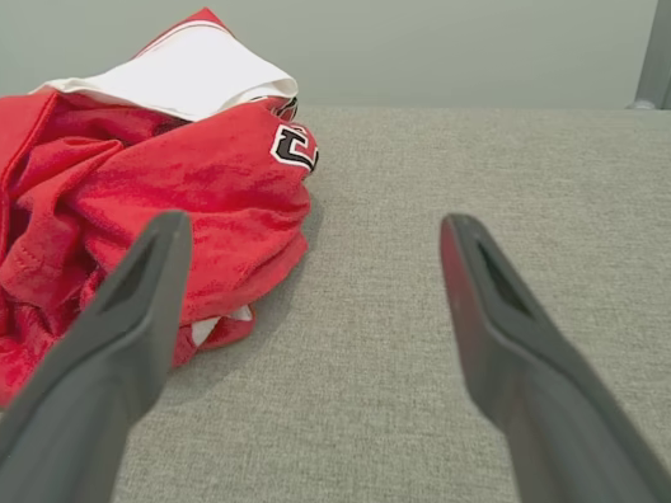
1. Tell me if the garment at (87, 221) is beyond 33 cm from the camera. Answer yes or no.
no
